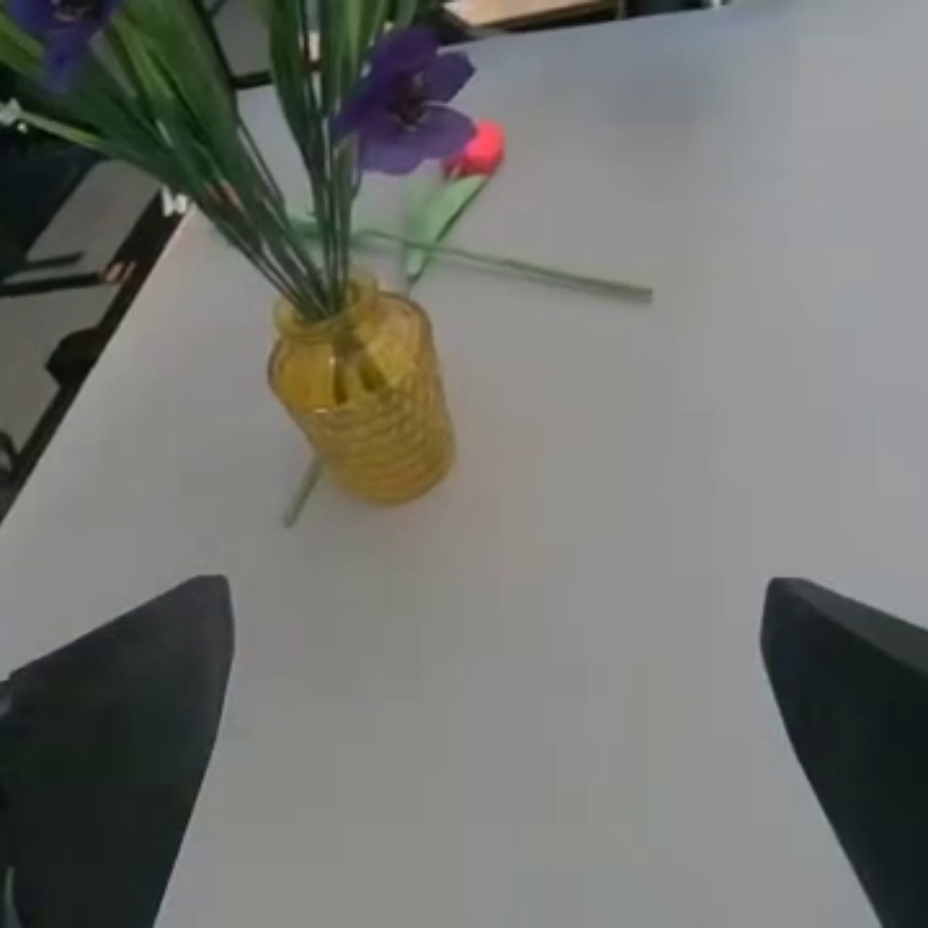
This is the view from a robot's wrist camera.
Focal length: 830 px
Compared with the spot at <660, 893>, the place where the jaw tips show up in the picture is higher.
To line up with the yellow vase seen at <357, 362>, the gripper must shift left.
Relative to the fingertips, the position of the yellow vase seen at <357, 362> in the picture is higher.
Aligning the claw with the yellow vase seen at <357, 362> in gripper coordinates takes 0.039 m left and 0.022 m down.
